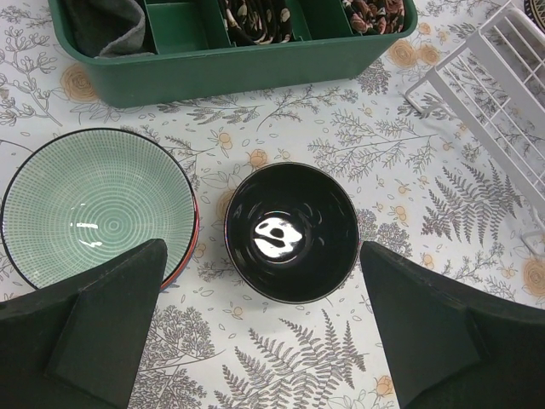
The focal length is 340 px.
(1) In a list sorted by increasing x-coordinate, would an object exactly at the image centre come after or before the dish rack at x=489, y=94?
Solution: before
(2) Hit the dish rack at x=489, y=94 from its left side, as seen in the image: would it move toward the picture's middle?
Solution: no
